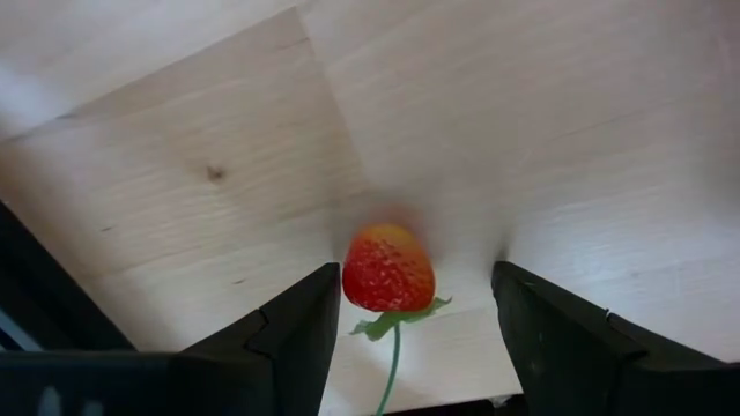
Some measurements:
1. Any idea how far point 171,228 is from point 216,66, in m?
Around 0.053 metres.
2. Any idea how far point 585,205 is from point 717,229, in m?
Around 0.035 metres.
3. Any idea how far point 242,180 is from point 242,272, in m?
Around 0.033 metres.
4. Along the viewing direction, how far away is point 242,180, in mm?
Around 103 millimetres.
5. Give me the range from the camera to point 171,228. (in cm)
Around 11.4 centimetres.
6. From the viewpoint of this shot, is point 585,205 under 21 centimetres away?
Yep.
